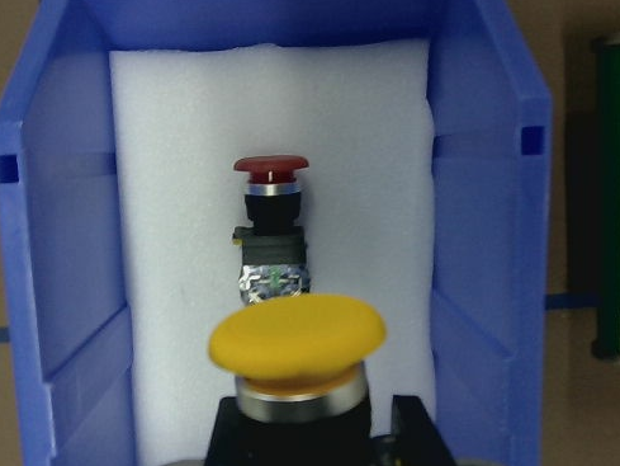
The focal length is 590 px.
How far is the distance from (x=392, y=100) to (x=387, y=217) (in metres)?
0.06

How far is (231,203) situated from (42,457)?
155 millimetres

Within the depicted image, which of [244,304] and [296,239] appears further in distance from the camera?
[244,304]

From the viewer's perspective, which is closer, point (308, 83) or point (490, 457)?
point (490, 457)

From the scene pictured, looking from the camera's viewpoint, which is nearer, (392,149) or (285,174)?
(285,174)

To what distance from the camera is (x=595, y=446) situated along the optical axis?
1.257ft

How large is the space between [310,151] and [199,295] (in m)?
0.10

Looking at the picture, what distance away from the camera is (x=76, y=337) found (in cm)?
26.2

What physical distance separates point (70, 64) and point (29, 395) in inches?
5.69

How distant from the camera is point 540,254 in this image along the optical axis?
0.22 meters

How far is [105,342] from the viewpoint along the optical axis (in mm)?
293

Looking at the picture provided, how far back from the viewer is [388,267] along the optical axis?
337 millimetres

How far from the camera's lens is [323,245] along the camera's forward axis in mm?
333

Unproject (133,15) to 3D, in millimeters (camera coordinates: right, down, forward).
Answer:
(-88, -108, 287)

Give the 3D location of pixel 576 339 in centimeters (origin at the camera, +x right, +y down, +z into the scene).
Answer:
(16.4, 6.5, 37.2)

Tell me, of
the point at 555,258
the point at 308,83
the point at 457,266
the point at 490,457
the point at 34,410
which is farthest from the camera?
the point at 555,258

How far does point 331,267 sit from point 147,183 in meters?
0.11

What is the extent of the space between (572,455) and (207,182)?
28.6 cm

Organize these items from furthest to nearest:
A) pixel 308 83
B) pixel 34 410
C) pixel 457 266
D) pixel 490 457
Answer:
pixel 308 83 > pixel 457 266 > pixel 490 457 > pixel 34 410

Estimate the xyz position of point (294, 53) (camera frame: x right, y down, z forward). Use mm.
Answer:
(-8, -97, 317)

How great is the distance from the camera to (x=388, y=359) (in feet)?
1.13

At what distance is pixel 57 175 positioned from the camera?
0.24m

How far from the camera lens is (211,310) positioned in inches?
13.18
